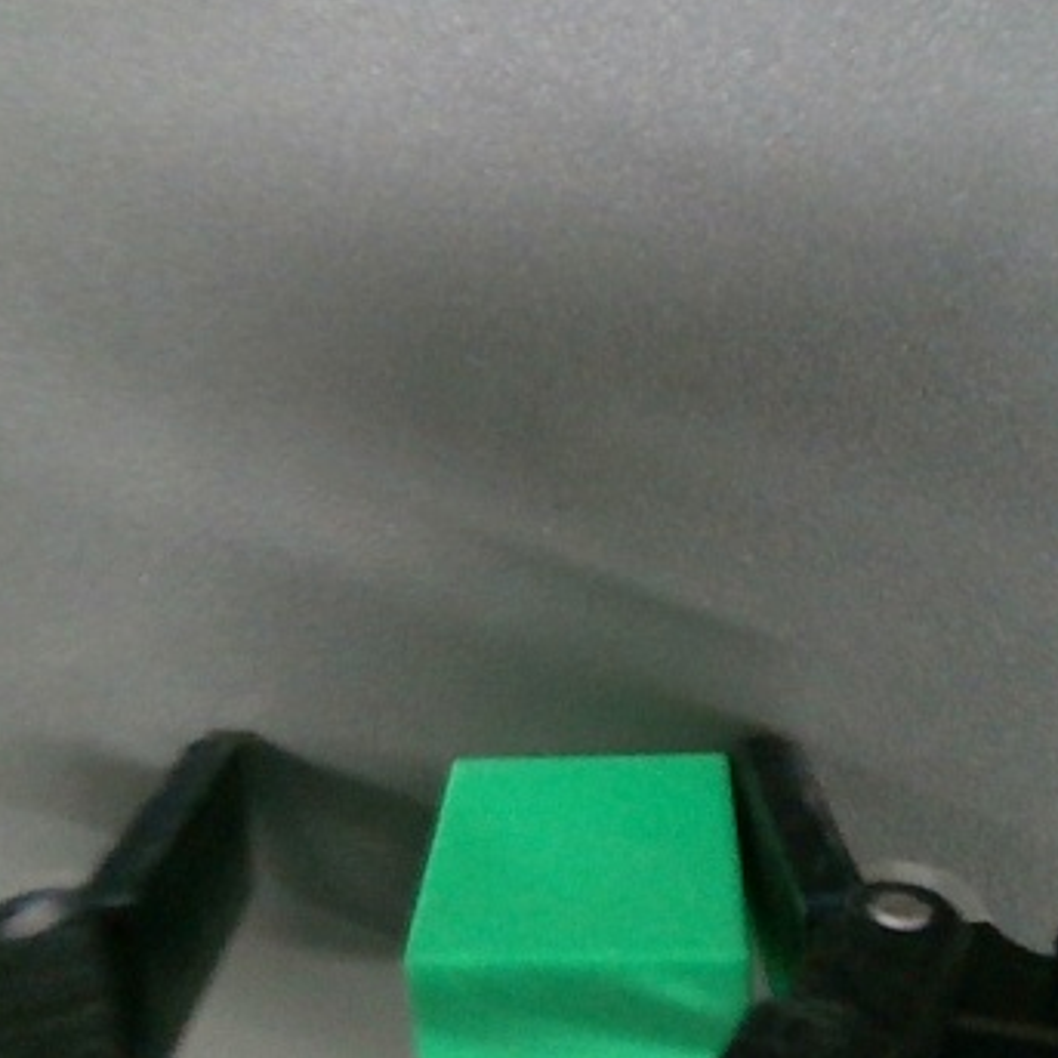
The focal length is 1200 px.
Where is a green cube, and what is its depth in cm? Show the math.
Position in the image: (581, 920)
Opposite edges: (411, 937), (748, 937)
Size in the image = 748 - 411 = 337 px
Real size ~ 3.4 cm
Distance = focal length * real size / size in the image = 1200 * 3.4 / 337 = 12.1 cm
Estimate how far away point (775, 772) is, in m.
0.142
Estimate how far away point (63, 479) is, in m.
0.144
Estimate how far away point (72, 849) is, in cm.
15.9
